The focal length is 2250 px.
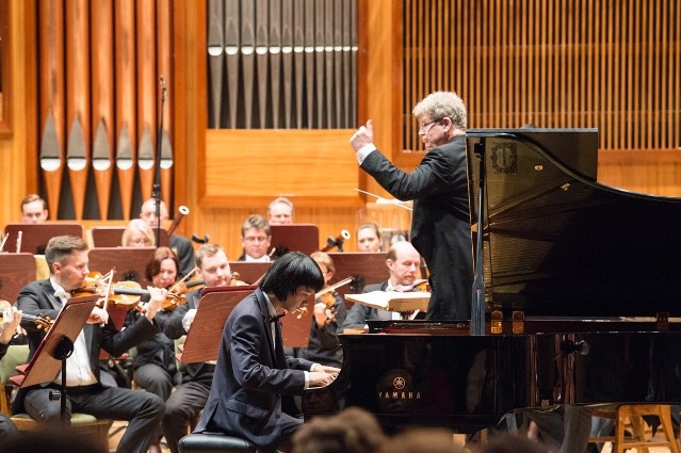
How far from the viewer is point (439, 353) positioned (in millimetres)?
6973

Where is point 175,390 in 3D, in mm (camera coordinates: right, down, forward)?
(-849, 843, 11539)

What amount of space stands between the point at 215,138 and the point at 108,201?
997 millimetres

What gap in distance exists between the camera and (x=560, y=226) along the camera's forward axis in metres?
7.72

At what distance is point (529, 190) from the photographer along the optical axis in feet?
24.0

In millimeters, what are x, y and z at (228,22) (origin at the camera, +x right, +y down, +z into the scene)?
(-881, -1602, 17672)

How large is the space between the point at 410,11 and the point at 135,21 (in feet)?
7.18

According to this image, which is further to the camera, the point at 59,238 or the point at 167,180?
the point at 167,180

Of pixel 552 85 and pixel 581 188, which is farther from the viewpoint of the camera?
pixel 552 85

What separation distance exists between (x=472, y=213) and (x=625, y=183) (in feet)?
34.3

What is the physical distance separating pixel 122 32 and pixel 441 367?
36.2 ft

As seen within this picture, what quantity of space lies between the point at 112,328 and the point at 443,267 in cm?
237

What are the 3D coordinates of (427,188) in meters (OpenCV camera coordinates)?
(0.32, -0.14, 8.24)

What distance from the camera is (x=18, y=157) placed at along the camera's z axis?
17688 mm

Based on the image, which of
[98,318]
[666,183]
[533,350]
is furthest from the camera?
[666,183]

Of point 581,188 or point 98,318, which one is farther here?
point 98,318

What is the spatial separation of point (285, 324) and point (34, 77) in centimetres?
819

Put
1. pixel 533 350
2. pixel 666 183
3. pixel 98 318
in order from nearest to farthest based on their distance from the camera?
pixel 533 350 → pixel 98 318 → pixel 666 183

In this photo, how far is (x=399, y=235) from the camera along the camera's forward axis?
15.3 m

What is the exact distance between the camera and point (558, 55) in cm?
1766

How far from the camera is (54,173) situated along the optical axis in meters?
17.7

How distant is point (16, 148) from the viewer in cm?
1767

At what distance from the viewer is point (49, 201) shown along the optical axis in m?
17.8
